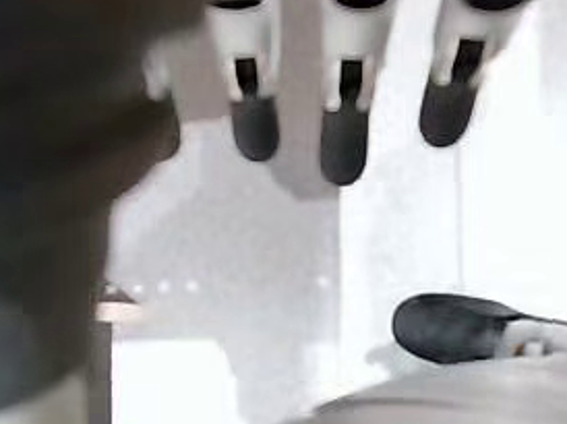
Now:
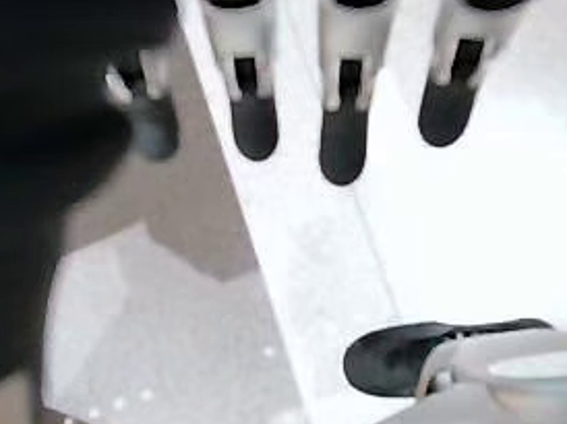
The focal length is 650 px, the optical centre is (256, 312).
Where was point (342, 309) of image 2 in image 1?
[407, 262]
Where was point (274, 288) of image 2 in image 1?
[346, 222]
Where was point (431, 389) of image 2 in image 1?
[520, 353]
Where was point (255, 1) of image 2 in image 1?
on the gripper
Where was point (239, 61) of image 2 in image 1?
on the gripper
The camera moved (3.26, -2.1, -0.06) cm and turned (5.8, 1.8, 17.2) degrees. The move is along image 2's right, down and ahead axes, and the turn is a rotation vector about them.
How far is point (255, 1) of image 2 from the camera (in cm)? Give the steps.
Same point in image 1: it moves with the camera, so can't triangulate
Depth ≈ 13.7 cm
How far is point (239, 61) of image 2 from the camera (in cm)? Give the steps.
Same point in image 1: it moves with the camera, so can't triangulate
Depth ≈ 16.0 cm
